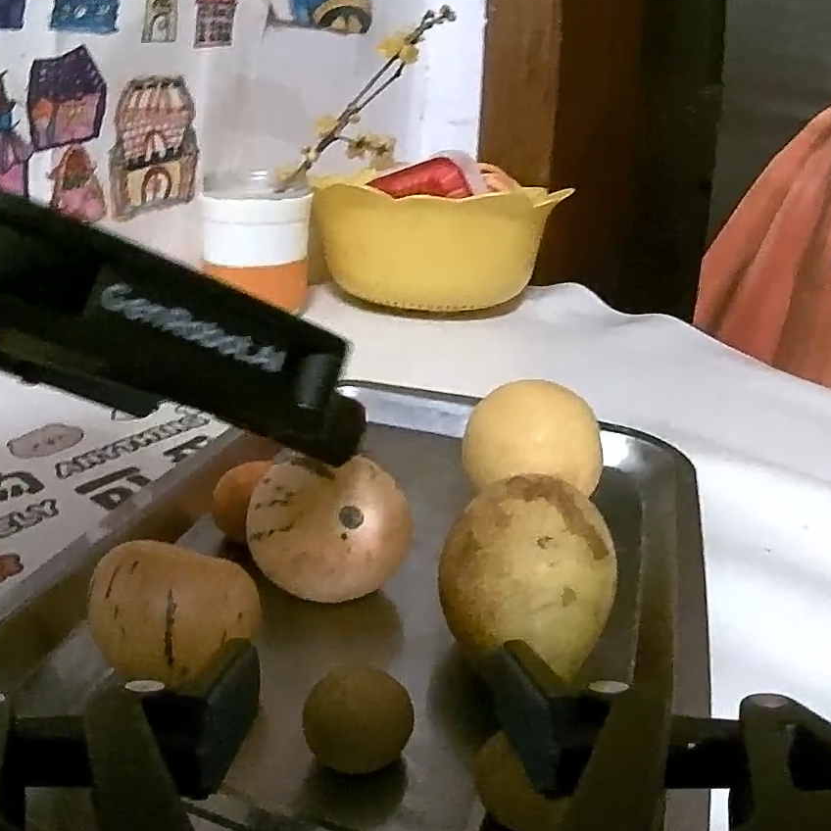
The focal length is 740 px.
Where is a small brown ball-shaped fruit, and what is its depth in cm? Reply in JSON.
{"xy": [357, 718], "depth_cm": 16.5}
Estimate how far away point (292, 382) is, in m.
0.130
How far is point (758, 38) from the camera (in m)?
0.610
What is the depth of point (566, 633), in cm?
18.1
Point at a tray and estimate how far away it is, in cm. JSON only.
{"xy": [676, 510], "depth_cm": 27.7}
